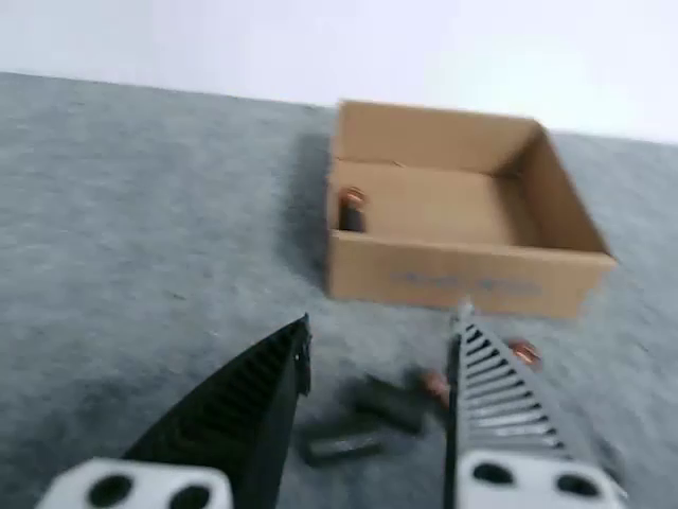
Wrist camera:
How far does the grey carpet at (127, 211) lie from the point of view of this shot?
31.1cm
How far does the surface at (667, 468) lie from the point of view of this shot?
22.0cm
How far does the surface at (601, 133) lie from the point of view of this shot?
45.5cm
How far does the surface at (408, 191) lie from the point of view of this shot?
35.1cm
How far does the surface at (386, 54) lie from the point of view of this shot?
41.5cm
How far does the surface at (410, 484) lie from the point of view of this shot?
20.5cm
